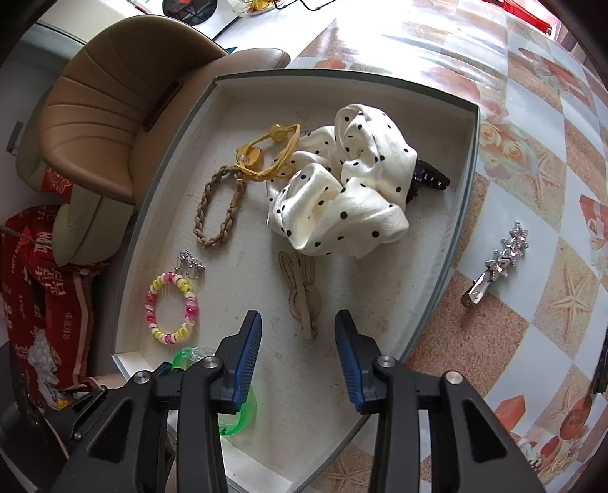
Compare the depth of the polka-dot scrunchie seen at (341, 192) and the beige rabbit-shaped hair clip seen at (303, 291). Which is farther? The beige rabbit-shaped hair clip, by depth.
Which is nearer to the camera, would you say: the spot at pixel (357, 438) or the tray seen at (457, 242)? The tray seen at (457, 242), I think.
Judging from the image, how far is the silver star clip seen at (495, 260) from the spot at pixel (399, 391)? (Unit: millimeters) I get 95 mm.
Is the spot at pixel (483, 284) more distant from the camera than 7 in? No
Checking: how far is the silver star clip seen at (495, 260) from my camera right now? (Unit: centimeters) Roughly 10.1 cm.
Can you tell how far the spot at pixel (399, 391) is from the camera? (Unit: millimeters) 61 mm from the camera.
